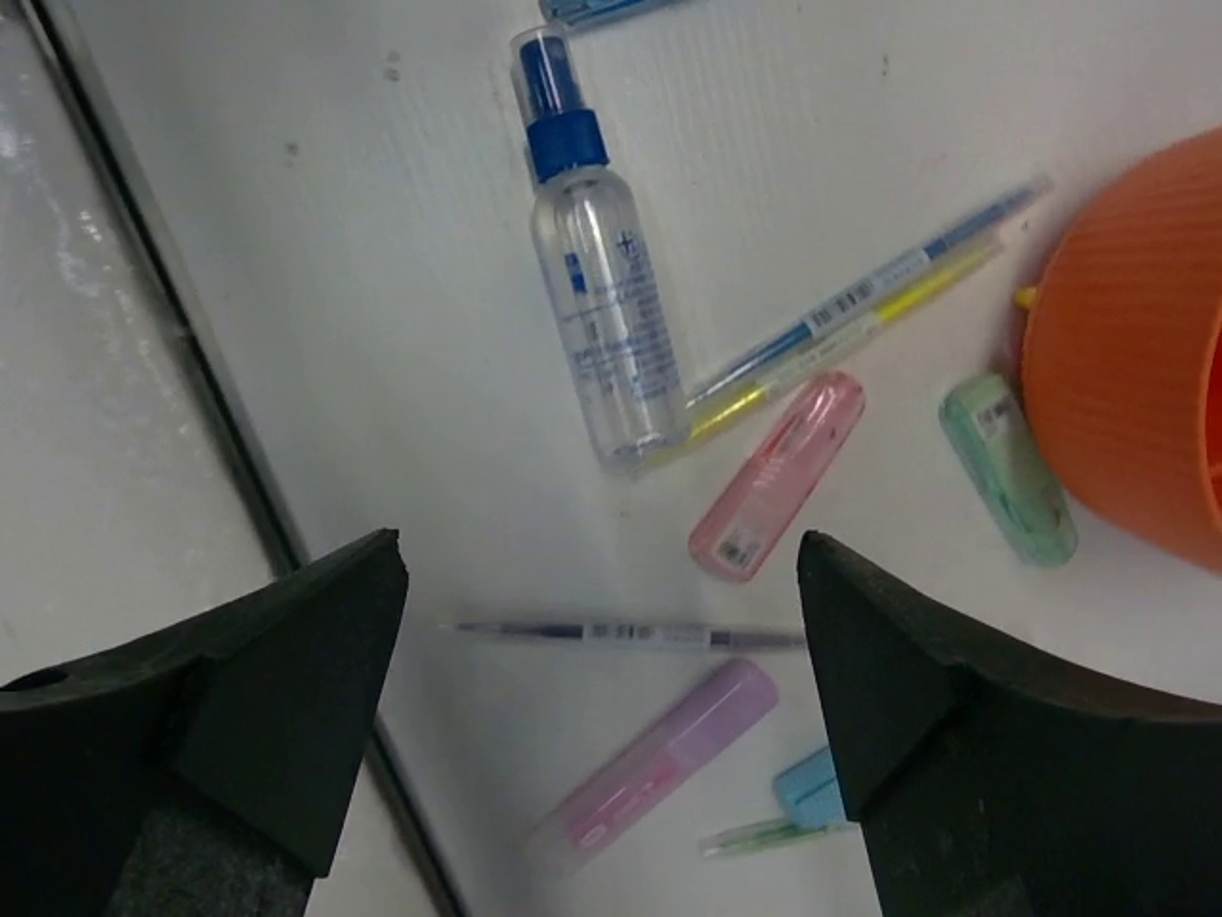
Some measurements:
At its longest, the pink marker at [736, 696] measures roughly 4.7 inches.
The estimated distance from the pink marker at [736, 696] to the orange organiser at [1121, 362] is 6.7 inches.
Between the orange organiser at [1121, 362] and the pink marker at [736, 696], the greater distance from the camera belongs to the pink marker.
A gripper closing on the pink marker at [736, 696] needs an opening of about 0.9 inches.
